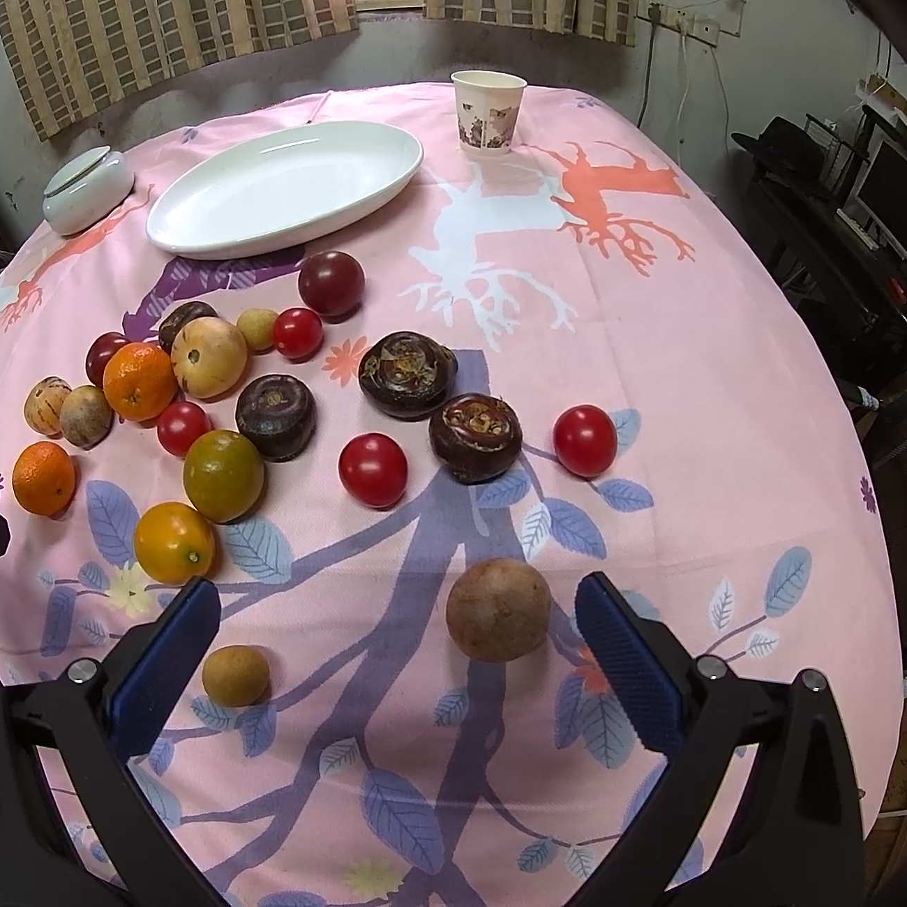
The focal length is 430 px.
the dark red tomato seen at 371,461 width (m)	0.03
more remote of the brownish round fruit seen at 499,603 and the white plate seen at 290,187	white plate
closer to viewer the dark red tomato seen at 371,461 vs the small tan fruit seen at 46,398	dark red tomato
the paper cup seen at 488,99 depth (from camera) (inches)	11
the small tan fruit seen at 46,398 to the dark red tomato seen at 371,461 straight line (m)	0.23
